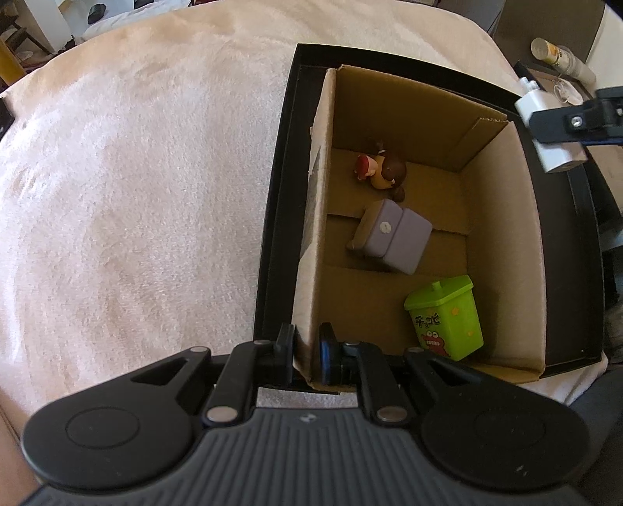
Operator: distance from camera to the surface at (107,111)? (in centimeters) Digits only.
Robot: 26.0
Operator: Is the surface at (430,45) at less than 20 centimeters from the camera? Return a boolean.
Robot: False
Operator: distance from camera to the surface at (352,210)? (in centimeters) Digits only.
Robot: 23.3
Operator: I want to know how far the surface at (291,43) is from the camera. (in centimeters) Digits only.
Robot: 30.0
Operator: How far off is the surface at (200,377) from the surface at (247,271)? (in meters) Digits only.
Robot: 0.150
